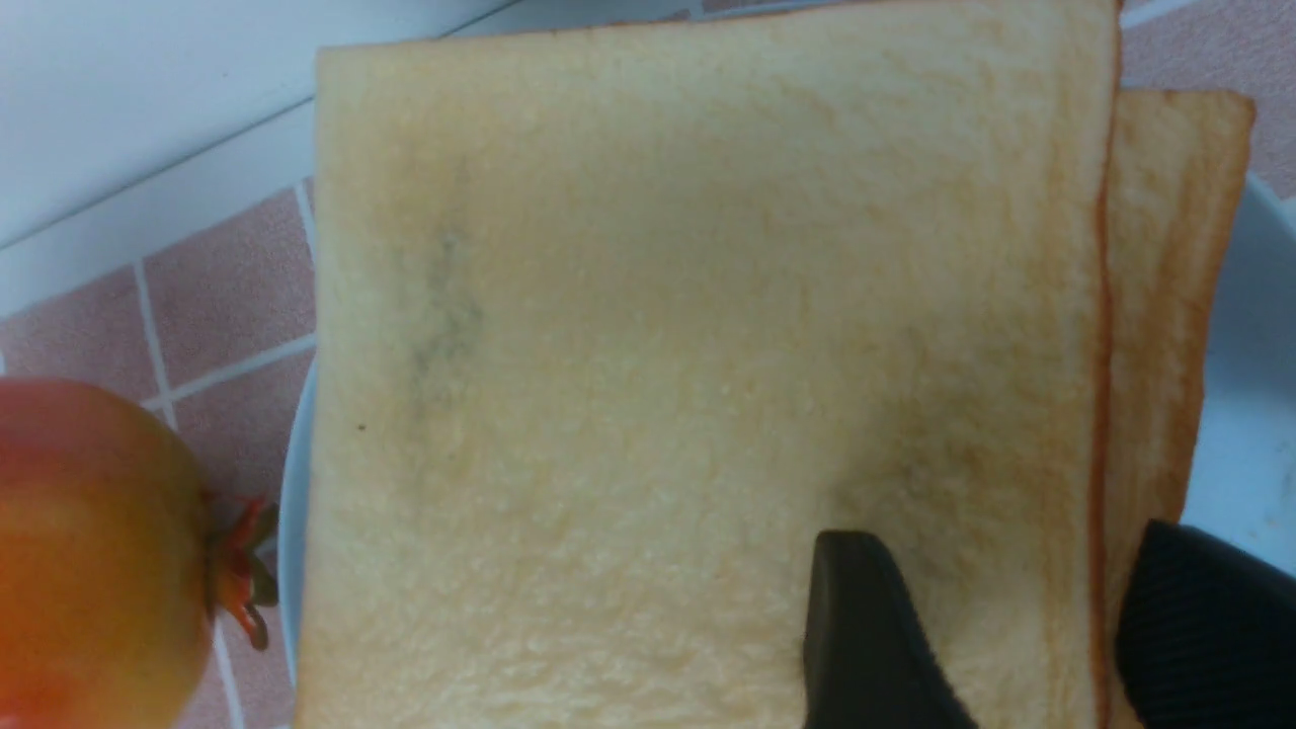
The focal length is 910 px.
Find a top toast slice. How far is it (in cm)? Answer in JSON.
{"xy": [659, 353], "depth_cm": 12.6}
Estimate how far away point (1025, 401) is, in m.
0.11
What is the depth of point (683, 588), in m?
0.12
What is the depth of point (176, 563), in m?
0.17
